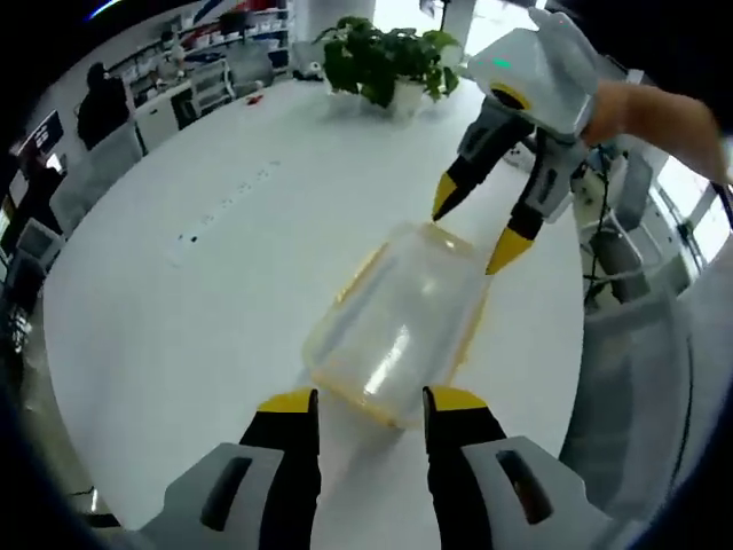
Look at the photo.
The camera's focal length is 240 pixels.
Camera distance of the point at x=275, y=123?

Approximately 50.8 cm.

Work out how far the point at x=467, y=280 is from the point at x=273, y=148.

Approximately 45.3 cm.

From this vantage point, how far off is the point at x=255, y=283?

Approximately 26.9 cm.

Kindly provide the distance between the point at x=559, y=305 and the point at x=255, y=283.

Approximately 42.5 cm.

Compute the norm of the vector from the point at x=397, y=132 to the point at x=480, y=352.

Approximately 49.7 cm.

